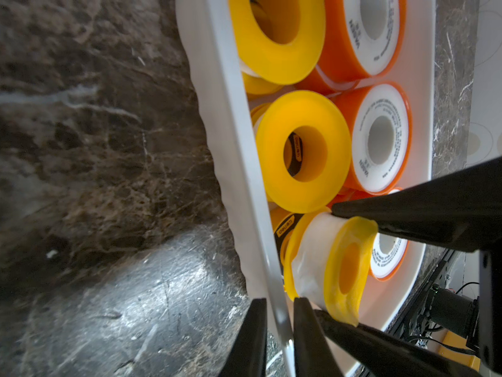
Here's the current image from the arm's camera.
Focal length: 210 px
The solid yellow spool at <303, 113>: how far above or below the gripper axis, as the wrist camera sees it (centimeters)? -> Target offset 7.2 cm up.
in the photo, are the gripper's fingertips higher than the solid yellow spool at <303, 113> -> No.
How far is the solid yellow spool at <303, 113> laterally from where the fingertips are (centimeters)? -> My estimate is 1.2 cm right.
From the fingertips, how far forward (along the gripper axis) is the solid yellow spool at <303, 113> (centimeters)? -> Something like 4.8 cm.
